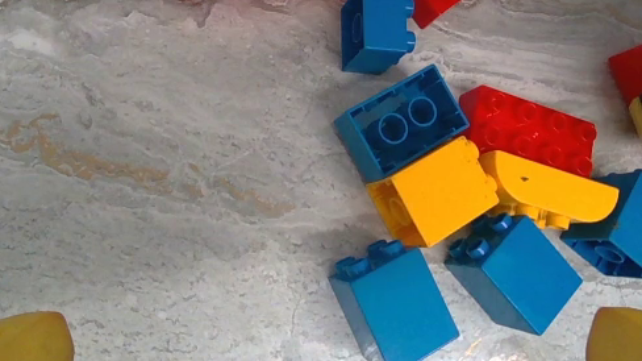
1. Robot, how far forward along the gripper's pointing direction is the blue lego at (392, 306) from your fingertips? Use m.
about 0.08 m
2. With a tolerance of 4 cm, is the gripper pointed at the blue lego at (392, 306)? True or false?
false
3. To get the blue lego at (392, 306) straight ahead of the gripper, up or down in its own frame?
down
